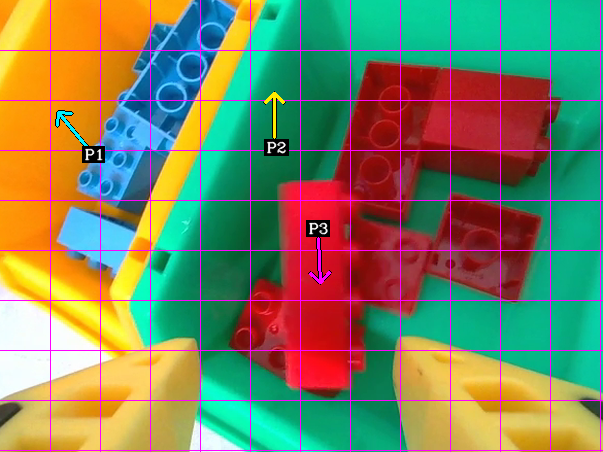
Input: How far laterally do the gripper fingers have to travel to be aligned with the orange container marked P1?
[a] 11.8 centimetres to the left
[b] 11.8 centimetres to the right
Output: a
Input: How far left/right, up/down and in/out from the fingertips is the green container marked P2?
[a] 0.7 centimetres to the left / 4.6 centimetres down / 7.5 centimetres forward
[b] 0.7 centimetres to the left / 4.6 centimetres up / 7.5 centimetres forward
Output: b
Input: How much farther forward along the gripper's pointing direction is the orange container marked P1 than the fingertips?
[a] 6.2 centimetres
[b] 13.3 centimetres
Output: b
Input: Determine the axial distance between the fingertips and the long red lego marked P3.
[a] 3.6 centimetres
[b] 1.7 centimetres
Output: a
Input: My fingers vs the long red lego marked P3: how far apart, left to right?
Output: 0.8 centimetres to the right.
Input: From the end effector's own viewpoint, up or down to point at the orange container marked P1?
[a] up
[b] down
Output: a
